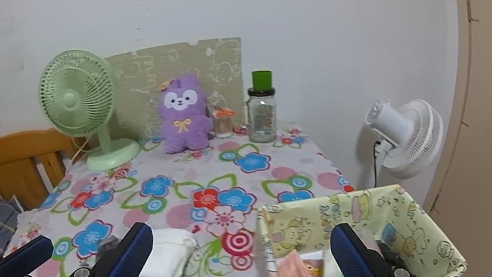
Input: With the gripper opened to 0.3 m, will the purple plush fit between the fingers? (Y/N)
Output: Y
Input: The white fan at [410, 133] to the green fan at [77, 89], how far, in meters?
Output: 0.938 m
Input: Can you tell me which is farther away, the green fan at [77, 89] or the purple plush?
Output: the purple plush
